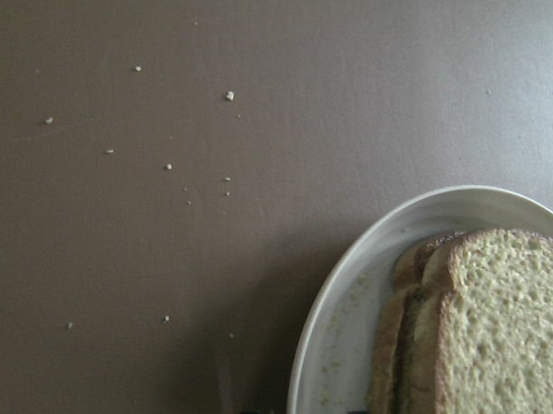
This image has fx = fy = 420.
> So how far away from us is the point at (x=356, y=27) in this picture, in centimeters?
22.3
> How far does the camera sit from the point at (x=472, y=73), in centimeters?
24.7
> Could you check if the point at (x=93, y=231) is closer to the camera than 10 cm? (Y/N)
N
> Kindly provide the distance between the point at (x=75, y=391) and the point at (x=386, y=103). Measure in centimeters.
19.1
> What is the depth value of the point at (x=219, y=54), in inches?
7.6
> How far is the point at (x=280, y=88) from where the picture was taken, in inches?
7.9
